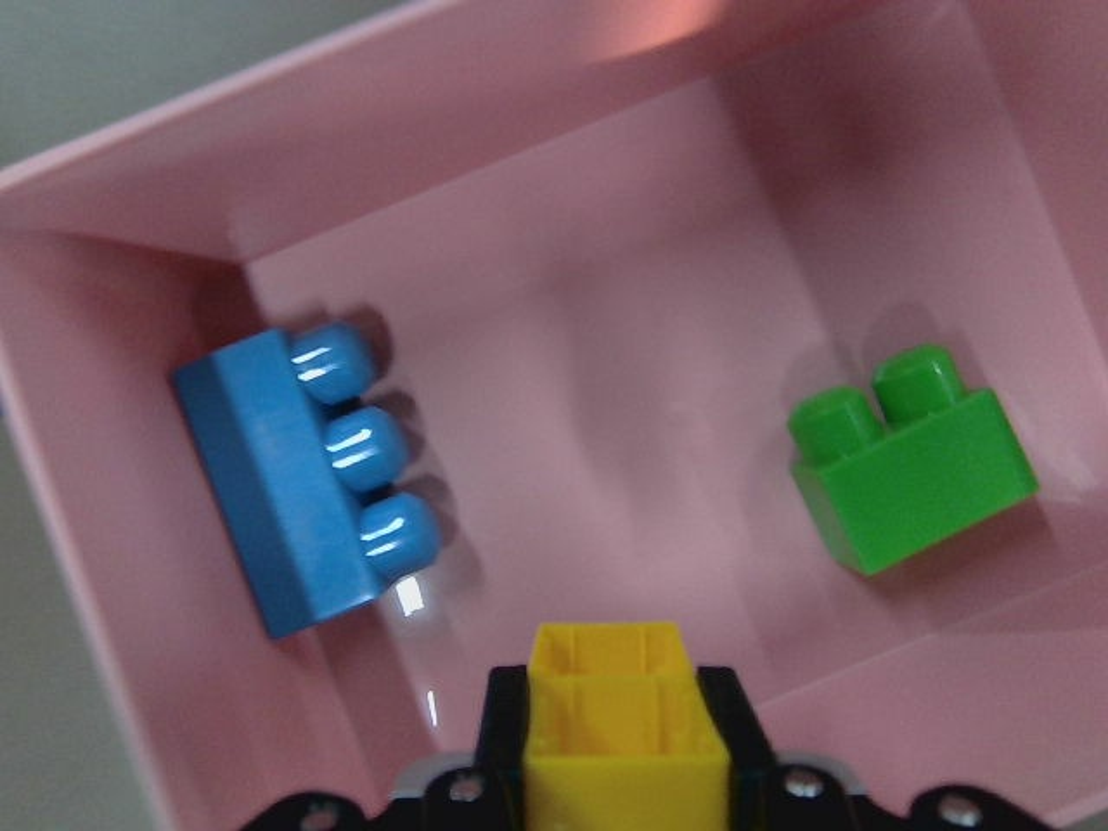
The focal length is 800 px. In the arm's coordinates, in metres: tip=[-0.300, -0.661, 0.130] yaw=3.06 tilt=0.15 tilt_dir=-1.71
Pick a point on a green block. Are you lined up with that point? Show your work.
Green block: pixel (890, 489)
Going straight down, the gripper lands at: (594, 592)
Error right in the picture ≈ 0.094 m
Error up in the picture ≈ 0.037 m
Picture right, in the arm's axes = (cos(yaw), sin(yaw)) = (cos(3.06), sin(3.06)) = (-0.997, 0.082)
Picture up, in the arm's axes = (-sin(yaw), cos(yaw)) = (-0.082, -0.997)
Move = error right × picture right + error up × picture up = 0.094 × (-0.997, 0.082) + 0.037 × (-0.082, -0.997) = (-0.097, -0.029) m
Target = tip + move = (-0.300, -0.661) + (-0.097, -0.029) = (-0.397, -0.690) m
Distance to move = √((-0.097)² + (-0.029)²) = 0.101 m
Lined up (within 0.02 m)? 0.101 ≥ 0.02, so no
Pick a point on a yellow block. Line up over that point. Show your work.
Yellow block: pixel (610, 710)
Going straight down, the gripper lands at: (594, 592)
Error right in the picture ≈ -0.004 m
Error up in the picture ≈ 0.008 m, ignoring height (the point only appears below the landing spot because of the viewpoint)
Picture right, in the arm's axes = (cos(yaw), sin(yaw)) = (cos(3.06), sin(3.06)) = (-0.997, 0.082)
Picture up, in the arm's axes = (-sin(yaw), cos(yaw)) = (-0.082, -0.997)
Move = error right × picture right + error up × picture up = -0.004 × (-0.997, 0.082) + 0.008 × (-0.082, -0.997) = (0.003, -0.008) m
Target = tip + move = (-0.300, -0.661) + (0.003, -0.008) = (-0.297, -0.669) m
Distance to move = √(0.003² + (-0.008)²) = 0.009 m
Lined up to begin with (within 0.02 m)? 0.009 < 0.02, so yes
